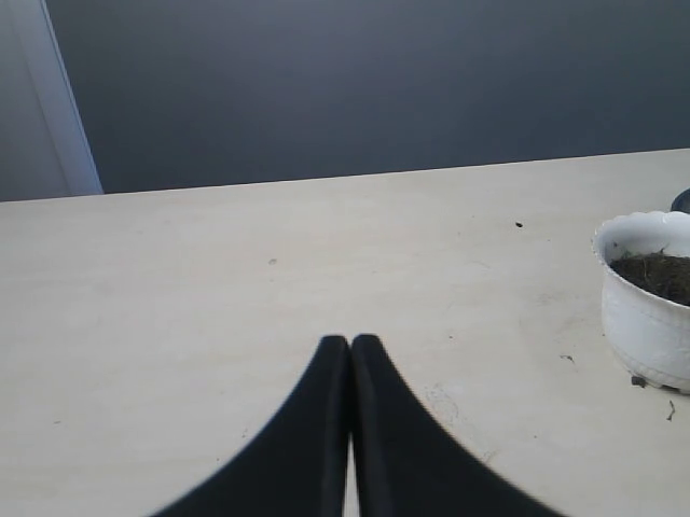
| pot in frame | True |
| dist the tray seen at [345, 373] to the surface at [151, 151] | Not in frame |
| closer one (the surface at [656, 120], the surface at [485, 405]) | The surface at [485, 405] |
